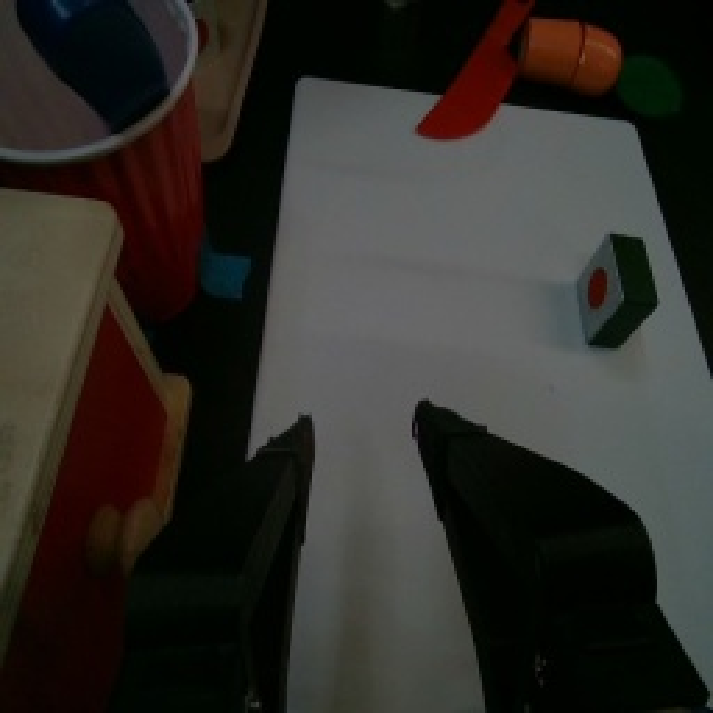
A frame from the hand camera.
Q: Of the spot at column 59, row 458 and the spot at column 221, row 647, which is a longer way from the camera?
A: the spot at column 59, row 458
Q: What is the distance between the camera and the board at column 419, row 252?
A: 262 millimetres
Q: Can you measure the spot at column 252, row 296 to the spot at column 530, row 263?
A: 170 millimetres
